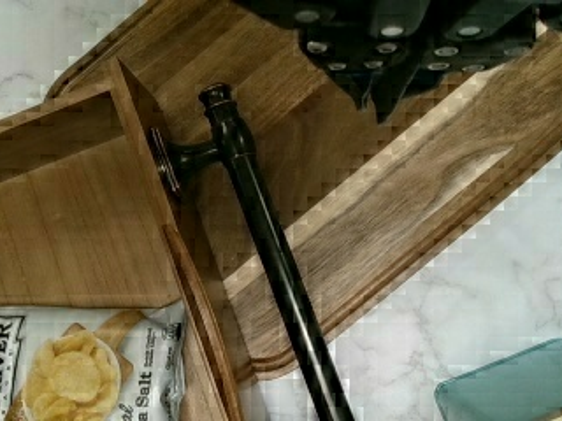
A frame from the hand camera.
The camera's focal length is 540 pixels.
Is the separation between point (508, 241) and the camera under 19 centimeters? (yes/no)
No.
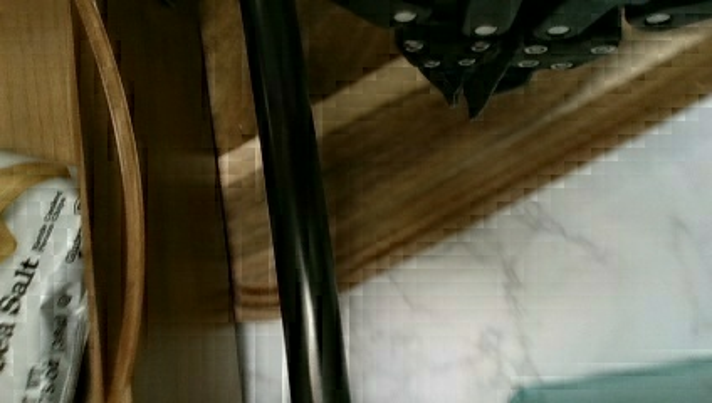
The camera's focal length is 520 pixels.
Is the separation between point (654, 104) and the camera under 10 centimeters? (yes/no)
No.
